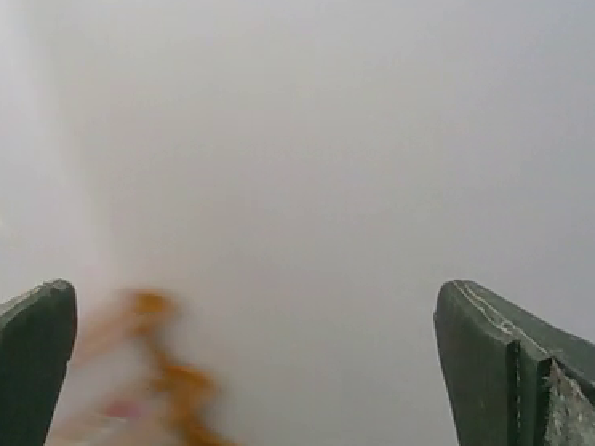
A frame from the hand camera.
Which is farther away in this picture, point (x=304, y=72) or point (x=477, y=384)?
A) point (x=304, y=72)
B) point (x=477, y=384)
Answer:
A
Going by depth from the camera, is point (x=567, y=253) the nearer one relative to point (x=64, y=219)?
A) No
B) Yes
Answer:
B
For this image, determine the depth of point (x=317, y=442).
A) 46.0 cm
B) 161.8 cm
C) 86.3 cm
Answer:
C
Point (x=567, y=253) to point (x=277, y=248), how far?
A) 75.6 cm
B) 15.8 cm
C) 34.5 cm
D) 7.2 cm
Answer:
C
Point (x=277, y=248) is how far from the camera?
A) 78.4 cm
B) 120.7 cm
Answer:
A
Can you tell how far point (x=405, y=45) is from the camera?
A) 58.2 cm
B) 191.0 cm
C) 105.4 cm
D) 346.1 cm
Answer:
A
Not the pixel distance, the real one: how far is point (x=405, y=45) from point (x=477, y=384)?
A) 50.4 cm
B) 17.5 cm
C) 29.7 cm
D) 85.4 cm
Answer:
A
